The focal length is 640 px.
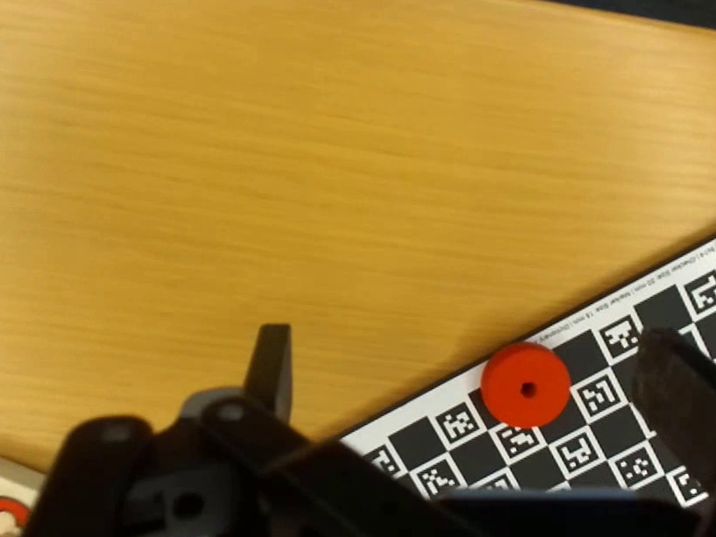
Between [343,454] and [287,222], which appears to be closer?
[343,454]

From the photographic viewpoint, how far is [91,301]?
0.267 metres

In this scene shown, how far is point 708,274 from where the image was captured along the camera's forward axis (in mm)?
275

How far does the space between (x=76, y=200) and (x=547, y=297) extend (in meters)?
0.200

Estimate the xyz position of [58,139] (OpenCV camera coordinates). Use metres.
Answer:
(-0.117, -0.051, 0.249)

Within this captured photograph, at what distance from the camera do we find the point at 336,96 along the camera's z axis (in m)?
0.253

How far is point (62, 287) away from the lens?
0.264 meters

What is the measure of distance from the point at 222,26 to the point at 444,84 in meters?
0.089

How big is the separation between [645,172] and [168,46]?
0.652 feet

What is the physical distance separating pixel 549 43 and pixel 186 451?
0.215 meters

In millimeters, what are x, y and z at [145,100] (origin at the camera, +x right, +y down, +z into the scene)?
(-83, -66, 248)

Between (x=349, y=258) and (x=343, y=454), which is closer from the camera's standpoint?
(x=343, y=454)

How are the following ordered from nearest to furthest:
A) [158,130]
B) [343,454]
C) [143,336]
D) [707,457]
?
[343,454] → [707,457] → [158,130] → [143,336]

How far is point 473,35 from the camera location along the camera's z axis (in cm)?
25.1

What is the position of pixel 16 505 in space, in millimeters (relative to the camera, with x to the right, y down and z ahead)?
(-146, 101, 272)

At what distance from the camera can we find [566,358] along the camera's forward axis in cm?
28.0

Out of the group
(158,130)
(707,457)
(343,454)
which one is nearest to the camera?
(343,454)

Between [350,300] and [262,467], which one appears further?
[350,300]

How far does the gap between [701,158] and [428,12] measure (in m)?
0.129

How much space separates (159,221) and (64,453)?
0.556 feet

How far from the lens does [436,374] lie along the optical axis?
0.285 m

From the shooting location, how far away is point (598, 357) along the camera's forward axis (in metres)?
0.281

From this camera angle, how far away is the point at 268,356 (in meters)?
0.136
